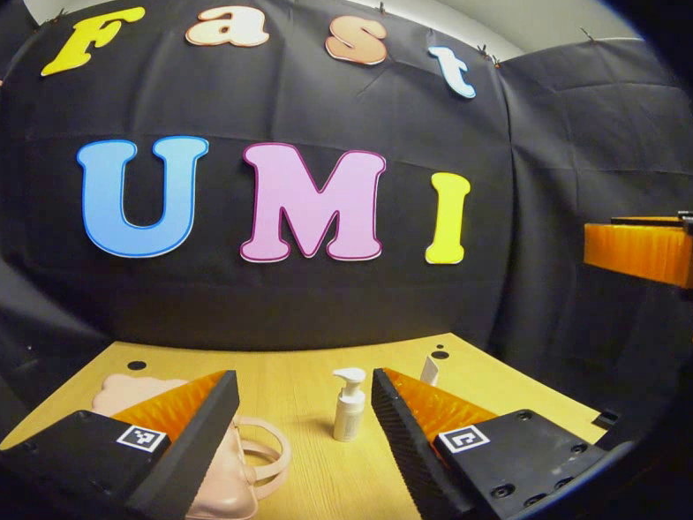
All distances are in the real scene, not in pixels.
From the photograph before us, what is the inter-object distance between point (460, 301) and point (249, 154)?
84.2 centimetres

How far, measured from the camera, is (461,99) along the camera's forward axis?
2.845ft

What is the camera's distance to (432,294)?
2.891 feet

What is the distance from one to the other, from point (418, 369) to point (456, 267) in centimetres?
39.7

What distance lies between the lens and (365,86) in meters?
0.72

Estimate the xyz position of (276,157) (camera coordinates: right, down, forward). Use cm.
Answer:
(-16.6, -28.3, 64.1)

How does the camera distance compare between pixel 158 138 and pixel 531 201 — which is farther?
pixel 531 201

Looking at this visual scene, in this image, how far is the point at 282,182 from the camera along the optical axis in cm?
65.7

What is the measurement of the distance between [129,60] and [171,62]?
15.0 cm

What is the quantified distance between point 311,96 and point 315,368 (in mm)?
831

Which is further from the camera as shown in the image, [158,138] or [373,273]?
[373,273]

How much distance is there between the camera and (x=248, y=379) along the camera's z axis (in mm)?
607

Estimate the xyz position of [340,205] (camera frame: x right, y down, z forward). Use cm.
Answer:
(-1.5, -15.8, 72.0)

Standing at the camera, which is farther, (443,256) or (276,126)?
(443,256)

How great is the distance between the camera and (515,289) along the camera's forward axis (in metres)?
0.96

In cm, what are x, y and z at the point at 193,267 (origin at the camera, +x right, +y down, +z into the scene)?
(-37.1, 2.6, 62.8)

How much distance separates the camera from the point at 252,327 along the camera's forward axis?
717 millimetres

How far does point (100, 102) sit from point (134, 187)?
328 millimetres

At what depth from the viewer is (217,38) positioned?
536mm

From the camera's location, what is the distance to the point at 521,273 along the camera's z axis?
0.95 metres

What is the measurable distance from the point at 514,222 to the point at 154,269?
1.23 meters
